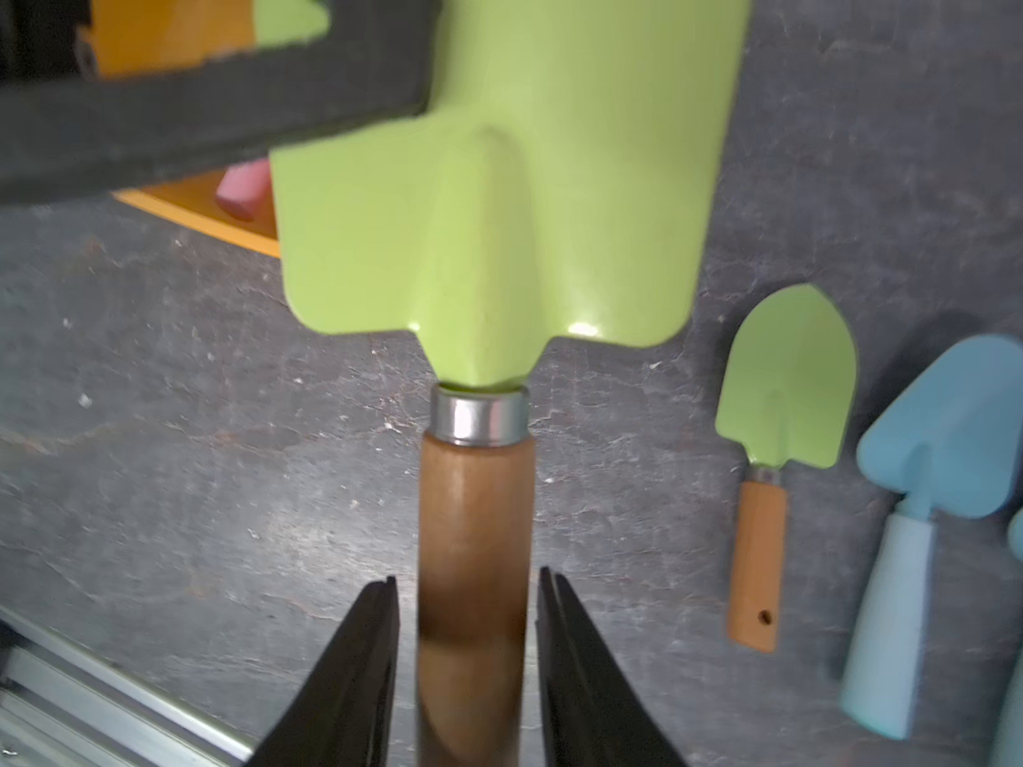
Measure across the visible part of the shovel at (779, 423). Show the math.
True span ≈ 19.3 cm
Edge pixels: (728, 633), (813, 286)
Apparent span = √((813 - 728)² + (633 - 286)²) = 357 px
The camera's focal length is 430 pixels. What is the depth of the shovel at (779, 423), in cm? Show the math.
Depth = focal length · true span / apparent span = 430 · 19.3 / 357 = 23.2 cm
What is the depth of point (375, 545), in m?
0.287
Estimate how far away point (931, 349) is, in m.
0.252
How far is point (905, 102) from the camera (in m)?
0.263
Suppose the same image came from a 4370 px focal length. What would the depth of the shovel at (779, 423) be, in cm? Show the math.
Depth = focal length · true span / apparent span = 4370 · 19.3 / 357 = 236.2 cm
